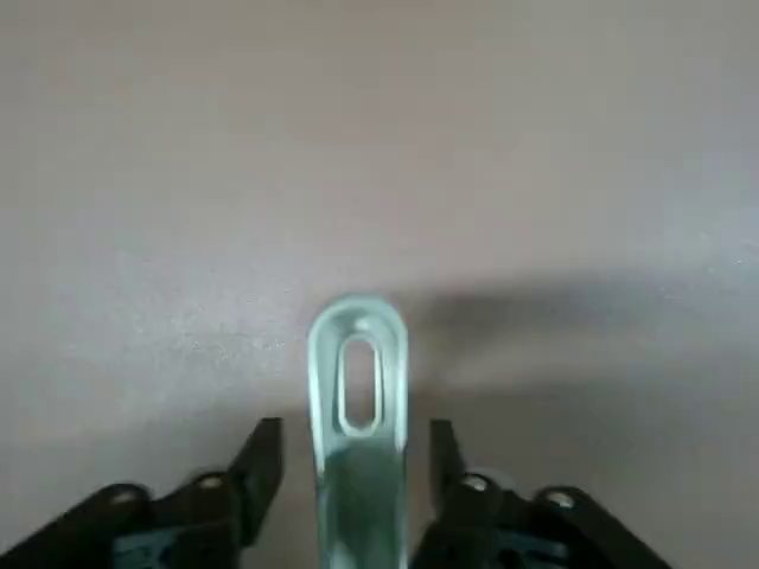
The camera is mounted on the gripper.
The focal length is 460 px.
Query: how should the end effector move to reach the dustpan @ (x=362, y=455), relative to itself
Answer in inches.
Result: right 0.1 inches / down 0.1 inches / back 0.2 inches
